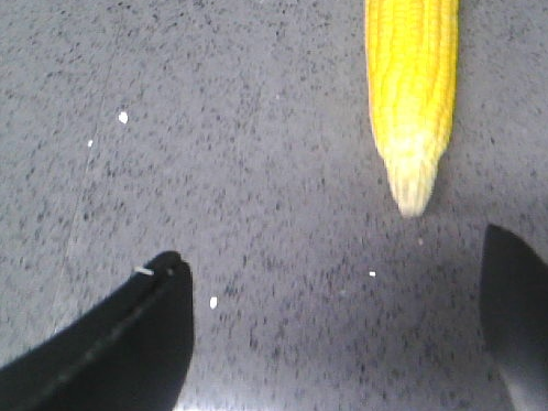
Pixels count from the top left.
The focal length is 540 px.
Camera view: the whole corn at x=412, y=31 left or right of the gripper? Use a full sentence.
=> To reach the whole corn at x=412, y=31, the hand has to go right.
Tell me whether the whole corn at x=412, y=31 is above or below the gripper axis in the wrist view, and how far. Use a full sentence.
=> Seen from the wrist camera, the whole corn at x=412, y=31 sits off the gripper axis vertically, at 1 in up.
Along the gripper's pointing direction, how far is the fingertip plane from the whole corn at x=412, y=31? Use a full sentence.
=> Along the gripper's pointing direction, the whole corn at x=412, y=31 lies ahead of the fingertips by 7 in.
